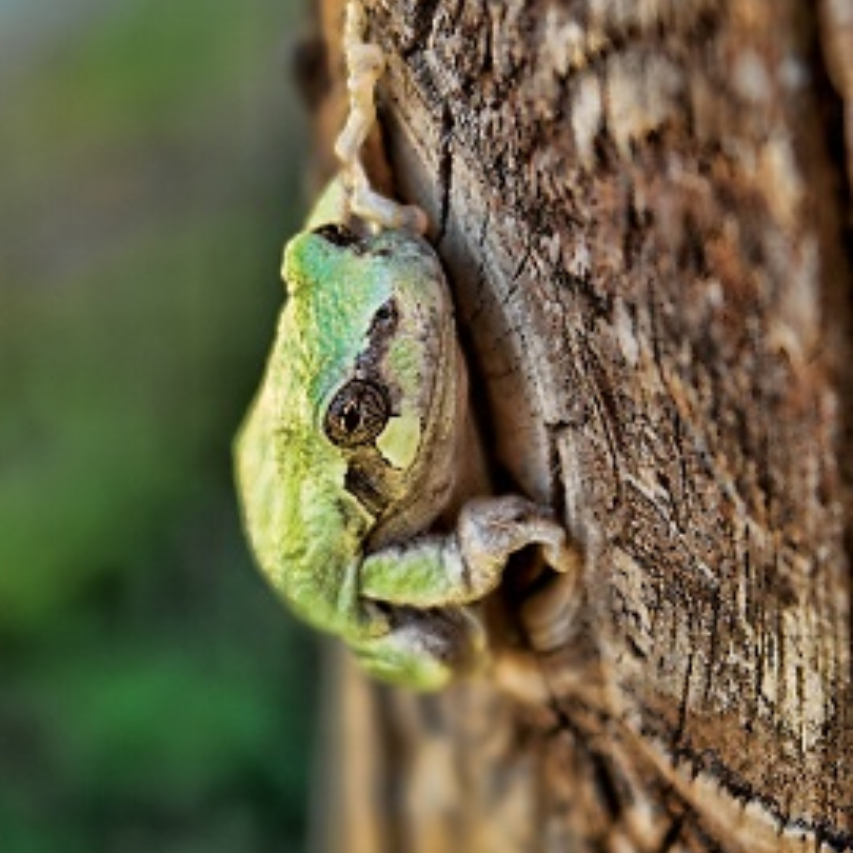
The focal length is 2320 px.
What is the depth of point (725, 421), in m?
0.103
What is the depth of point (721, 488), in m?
0.105
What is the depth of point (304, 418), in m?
0.125
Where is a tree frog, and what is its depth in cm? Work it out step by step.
Position in the image: (374, 434)
Endpoints: (349, 11), (412, 687)
Span in pixels = sqrt((412 - 349)**2 + (687 - 11)**2) = 679 px
True span ~ 3.6 cm
Depth = focal length * true span / span in pixels = 2320 * 3.6 / 679 = 12.3 cm
